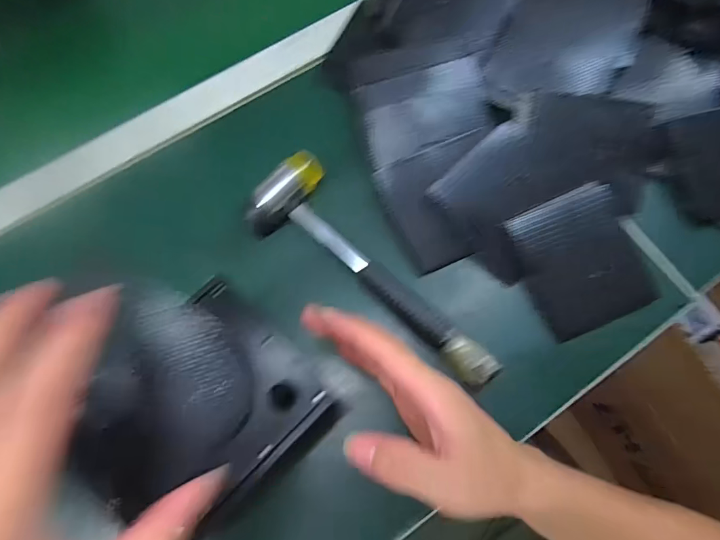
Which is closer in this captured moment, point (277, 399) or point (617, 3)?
point (277, 399)

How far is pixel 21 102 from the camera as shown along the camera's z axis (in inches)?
23.30

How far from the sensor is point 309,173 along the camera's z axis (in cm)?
39.6

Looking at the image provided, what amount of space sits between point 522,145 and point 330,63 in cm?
20.7

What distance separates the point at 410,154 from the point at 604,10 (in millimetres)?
245

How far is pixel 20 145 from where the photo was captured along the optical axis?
617 millimetres

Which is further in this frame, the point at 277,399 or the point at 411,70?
the point at 411,70

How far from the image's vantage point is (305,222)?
1.263ft

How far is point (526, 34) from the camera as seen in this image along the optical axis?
43.6 cm

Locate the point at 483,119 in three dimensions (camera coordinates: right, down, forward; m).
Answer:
(0.114, -0.139, 0.410)

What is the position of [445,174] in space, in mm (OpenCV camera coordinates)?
(76, -84, 393)

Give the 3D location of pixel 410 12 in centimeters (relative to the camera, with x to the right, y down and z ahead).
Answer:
(5.2, -26.3, 45.5)

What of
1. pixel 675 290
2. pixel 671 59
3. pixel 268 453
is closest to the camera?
pixel 268 453

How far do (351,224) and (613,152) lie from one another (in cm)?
25.1

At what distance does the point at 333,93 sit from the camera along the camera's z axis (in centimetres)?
43.7

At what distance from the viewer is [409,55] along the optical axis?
1.444 feet

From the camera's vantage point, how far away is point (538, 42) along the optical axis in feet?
1.414

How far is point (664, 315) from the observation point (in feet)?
1.234

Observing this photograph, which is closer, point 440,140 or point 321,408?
point 321,408

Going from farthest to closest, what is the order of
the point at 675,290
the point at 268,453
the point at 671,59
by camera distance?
1. the point at 671,59
2. the point at 675,290
3. the point at 268,453

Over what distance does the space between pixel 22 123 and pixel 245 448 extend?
1.931ft

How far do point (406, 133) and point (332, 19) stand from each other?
16.0 centimetres

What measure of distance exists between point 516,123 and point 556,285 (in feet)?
0.498
